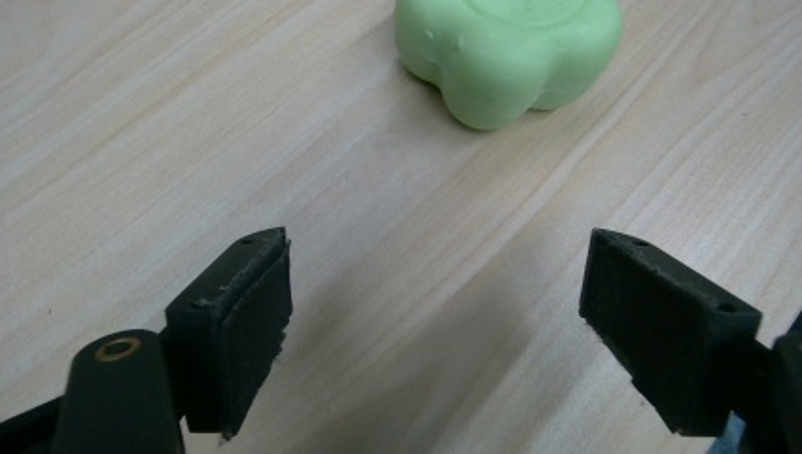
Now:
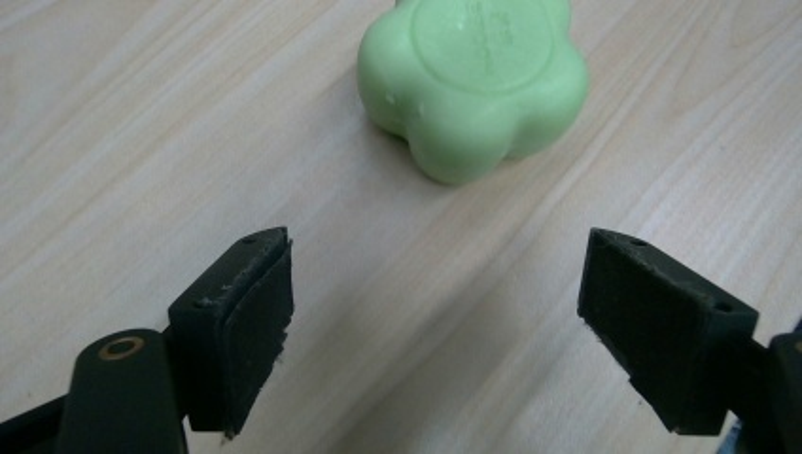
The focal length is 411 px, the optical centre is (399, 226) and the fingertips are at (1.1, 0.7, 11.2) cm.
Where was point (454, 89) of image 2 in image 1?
[495, 22]
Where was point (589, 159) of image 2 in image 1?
[614, 118]
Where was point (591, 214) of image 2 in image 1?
[617, 168]
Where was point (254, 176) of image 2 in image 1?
[285, 115]
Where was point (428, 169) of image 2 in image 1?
[459, 114]
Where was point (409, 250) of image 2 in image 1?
[436, 193]
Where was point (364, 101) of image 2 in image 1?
[398, 46]
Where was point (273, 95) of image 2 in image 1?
[308, 41]
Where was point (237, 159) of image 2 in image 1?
[269, 98]
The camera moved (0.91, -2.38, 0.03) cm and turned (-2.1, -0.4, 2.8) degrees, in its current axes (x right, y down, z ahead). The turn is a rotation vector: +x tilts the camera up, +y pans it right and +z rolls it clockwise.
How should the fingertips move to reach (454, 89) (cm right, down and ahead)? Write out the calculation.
In image 1: (495, 22)
Lens distortion: small
With the camera's turn undone = (495, 22) rotated by (2.1, 0.4, -2.8) degrees = (489, -2)
Disparity in y = -2 - 89 = -91 px
Pixels from centre = -2 - 226 = -228 px
Depth = (focal length * move down - pixels from centre * move ahead) / disparity = (411 * (-2.38) - (-228) * 0.03) / (-91) = (-978.18 - (-6.84)) / (-91) = -971.34 / (-91) = 10.7 cm
Right of the camera = (x - centre x) * depth / focal length = (454 - 399) * 10.7 / 411 = 1.4 cm
Down from the camera = (y - centre y) * depth / focal length = (89 - 226) * 10.7 / 411 = -3.6 cm
From the fingertips = (right, down, depth) - fingertips = (1.4, -3.6, 10.7) - (1.1, 0.7, 11.2) = (0.3, -4.3, -0.5) cm
Would the fingertips close on that exact spot? no
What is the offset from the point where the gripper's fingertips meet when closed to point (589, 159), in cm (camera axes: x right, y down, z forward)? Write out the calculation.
In image 1: (614, 118)
Lens distortion: small
With the camera's turn undone = (614, 118) rotated by (2.1, 0.4, -2.8) degrees = (614, 91)
Disparity in y = 91 - 159 = -68 px
Pixels from centre = 91 - 226 = -135 px
Depth = (focal length * move down - pixels from centre * move ahead) / disparity = (411 * (-2.38) - (-135) * 0.03) / (-68) = (-978.18 - (-4.05)) / (-68) = -974.13 / (-68) = 14.3 cm
Right of the camera = (x - centre x) * depth / focal length = (589 - 399) * 14.3 / 411 = 6.6 cm
Down from the camera = (y - centre y) * depth / focal length = (159 - 226) * 14.3 / 411 = -2.3 cm
From the fingertips = (right, down, depth) - fingertips = (6.6, -2.3, 14.3) - (1.1, 0.7, 11.2) = (5.5, -3.0, 3.1) cm
Would the fingertips close on that exact spot? no
